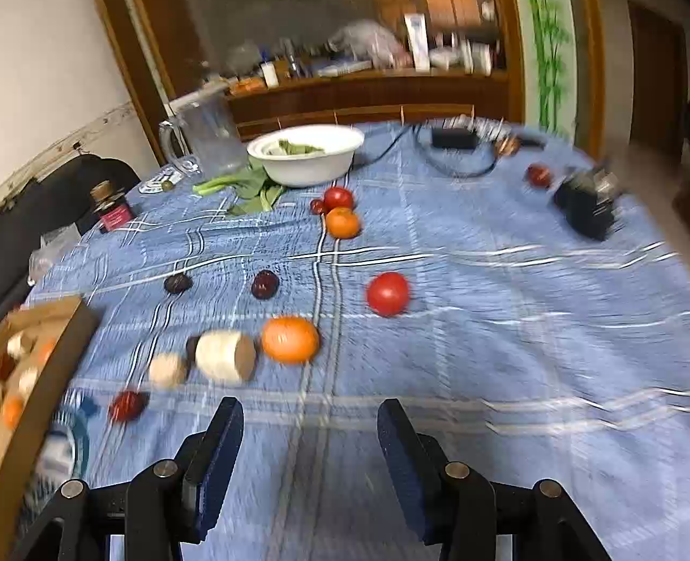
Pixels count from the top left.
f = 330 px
Next: depth of the point at (207, 155) minus depth of the point at (149, 501). (in mm) 406 mm
If I'm looking through this camera, how far away is the point at (327, 296)? (in mm) 259 mm
which is nearer, the point at (344, 287) or the point at (515, 306) the point at (515, 306)
Need depth of the point at (350, 374) from the camera. (in mm) 202 mm
how far away is the point at (314, 175) from the camera in this shot
(in mm) 390 mm
